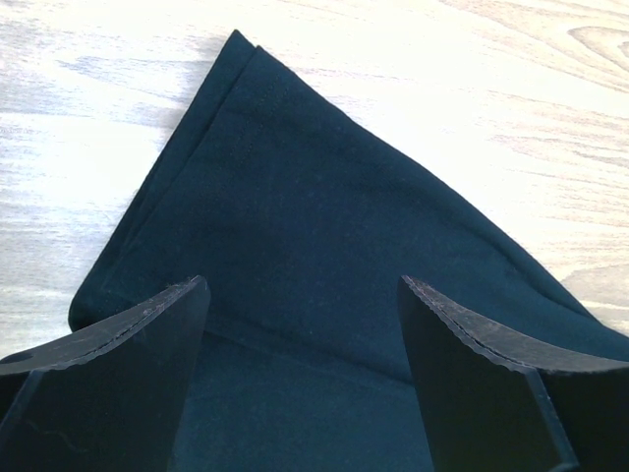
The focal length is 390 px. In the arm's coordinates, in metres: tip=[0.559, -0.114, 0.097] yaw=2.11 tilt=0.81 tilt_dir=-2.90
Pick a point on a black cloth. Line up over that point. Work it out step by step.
Black cloth: pixel (269, 197)
Where the gripper would land: (270, 255)
Error right in the picture: about 0.001 m
Error up in the picture: about 0.032 m
Picture right, in the arm's axes = (cos(yaw), sin(yaw)) = (cos(2.11), sin(2.11)) = (-0.513, 0.858)
Picture up, in the arm's axes = (-sin(yaw), cos(yaw)) = (-0.858, -0.513)
Move = error right * picture right + error up * picture up = 0.001 * (-0.513, 0.858) + 0.032 * (-0.858, -0.513) = (-0.028, -0.016) m
Goal = tip + move = (0.559, -0.114) + (-0.028, -0.016) = (0.531, -0.130) m
Distance to move = sqrt((-0.028)^2 + (-0.016)^2) = 0.032 m
Lined up before moving (within 0.02 m)? 0.032 >= 0.02, so no
